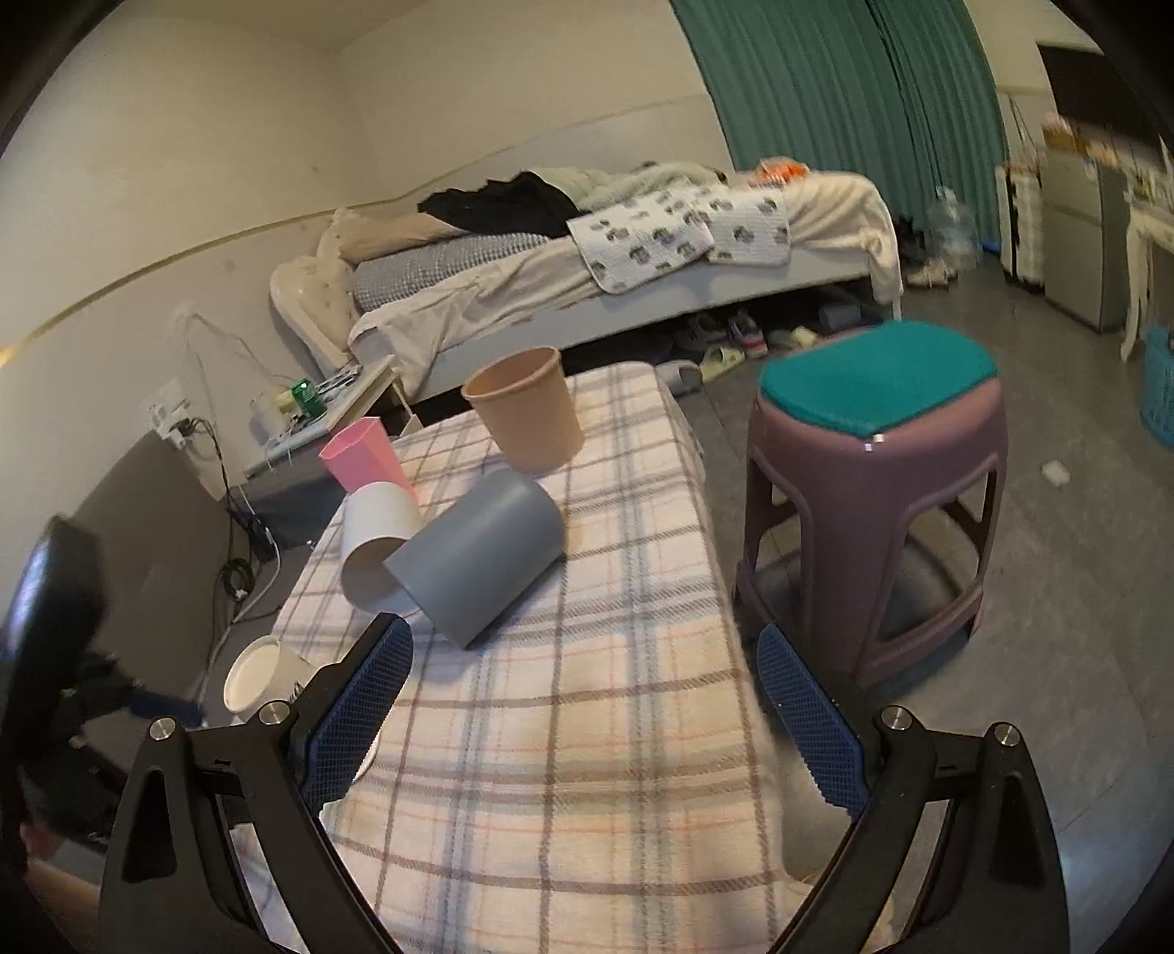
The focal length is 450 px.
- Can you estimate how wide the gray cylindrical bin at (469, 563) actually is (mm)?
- Around 66 mm
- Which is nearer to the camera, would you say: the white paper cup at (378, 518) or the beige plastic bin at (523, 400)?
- The white paper cup
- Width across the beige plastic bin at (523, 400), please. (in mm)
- Around 74 mm
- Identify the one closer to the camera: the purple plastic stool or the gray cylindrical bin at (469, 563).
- The gray cylindrical bin
